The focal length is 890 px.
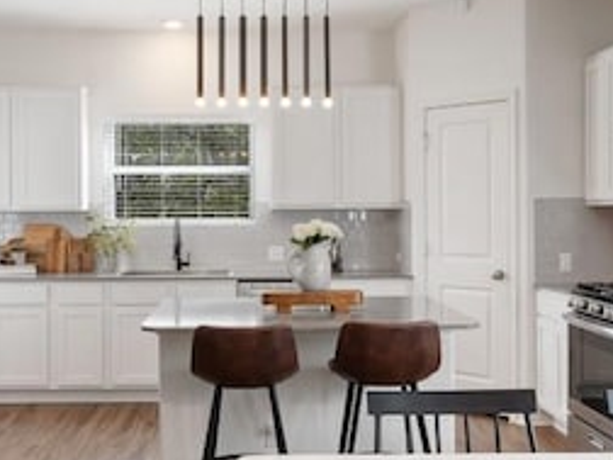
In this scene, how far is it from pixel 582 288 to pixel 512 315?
876 millimetres

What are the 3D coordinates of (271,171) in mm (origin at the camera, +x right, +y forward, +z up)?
(-267, 6556, 436)

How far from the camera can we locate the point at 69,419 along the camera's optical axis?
5.78 m

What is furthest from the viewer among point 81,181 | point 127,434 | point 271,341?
point 81,181

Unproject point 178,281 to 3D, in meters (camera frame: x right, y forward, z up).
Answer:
(-0.91, 6.22, -0.36)

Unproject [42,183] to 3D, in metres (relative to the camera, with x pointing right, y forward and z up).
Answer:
(-1.93, 6.38, 0.34)

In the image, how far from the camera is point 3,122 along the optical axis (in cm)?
635

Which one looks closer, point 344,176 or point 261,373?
point 261,373

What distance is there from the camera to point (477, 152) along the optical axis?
5.81 meters

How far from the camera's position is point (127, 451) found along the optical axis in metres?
5.02

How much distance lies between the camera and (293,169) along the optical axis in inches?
257

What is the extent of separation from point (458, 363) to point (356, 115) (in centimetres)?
192

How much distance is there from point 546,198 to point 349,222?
1.73 meters

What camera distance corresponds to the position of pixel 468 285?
5.86 meters

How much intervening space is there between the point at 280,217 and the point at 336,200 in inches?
20.8

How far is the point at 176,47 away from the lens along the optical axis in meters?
6.68

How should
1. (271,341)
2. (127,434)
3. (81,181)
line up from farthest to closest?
(81,181) > (127,434) > (271,341)

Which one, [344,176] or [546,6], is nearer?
[546,6]

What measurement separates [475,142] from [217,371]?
2.99 meters

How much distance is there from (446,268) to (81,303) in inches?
99.1

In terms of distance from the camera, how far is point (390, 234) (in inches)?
268

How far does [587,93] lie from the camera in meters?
5.52
